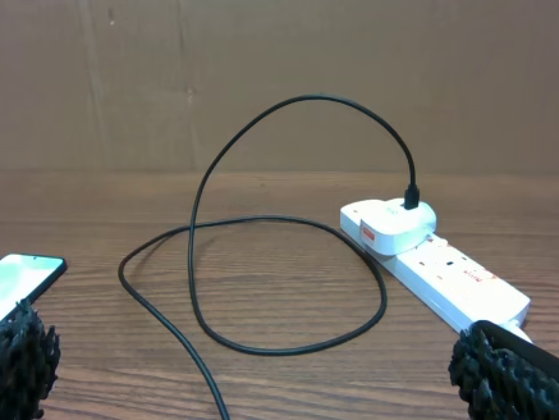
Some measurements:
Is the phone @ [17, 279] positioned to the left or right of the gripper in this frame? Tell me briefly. To grasp the phone @ [17, 279], the jaws have to slide left.
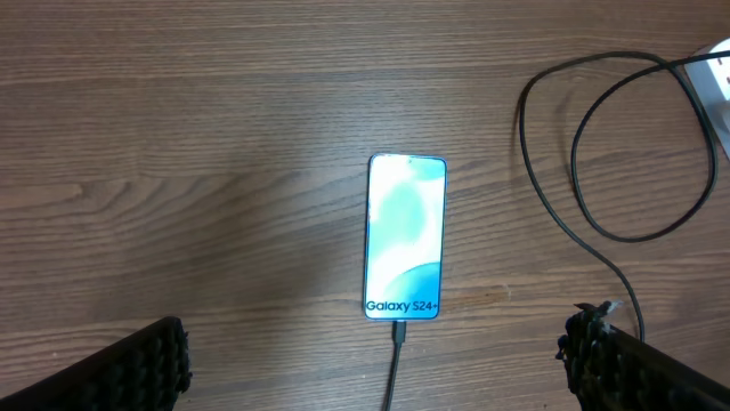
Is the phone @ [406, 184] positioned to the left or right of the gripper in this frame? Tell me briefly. To grasp the phone @ [406, 184], the jaws have to slide right.
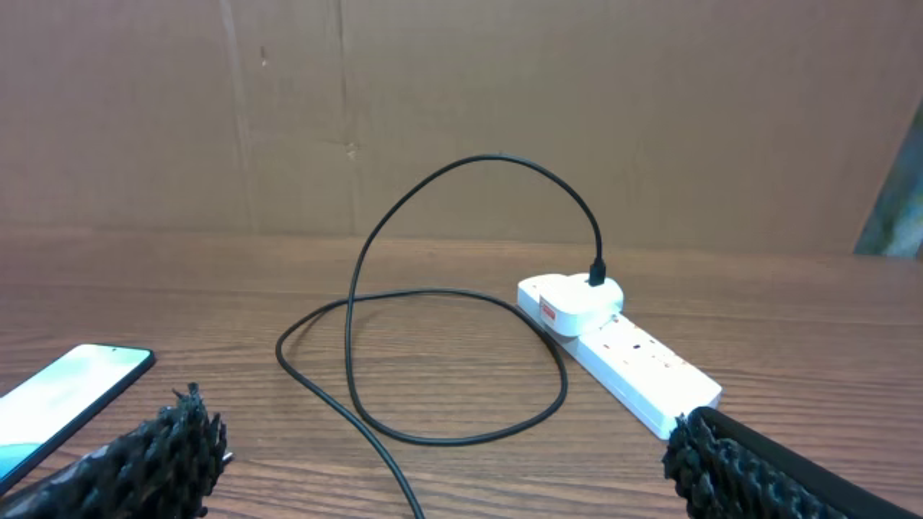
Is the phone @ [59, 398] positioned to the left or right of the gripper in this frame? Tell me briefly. To grasp the phone @ [59, 398], the jaws have to slide left.
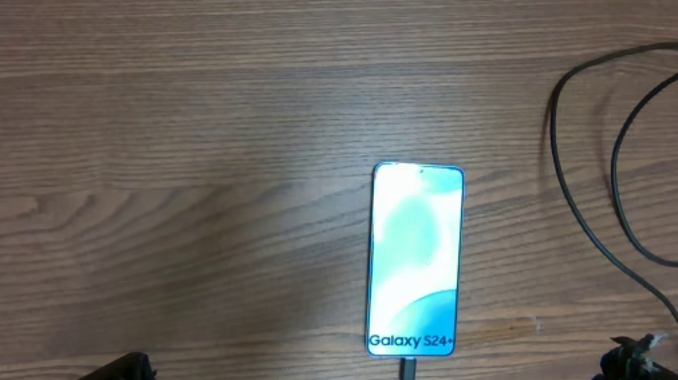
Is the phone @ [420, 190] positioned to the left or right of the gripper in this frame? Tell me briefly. To grasp the phone @ [420, 190], the jaws have to slide right.
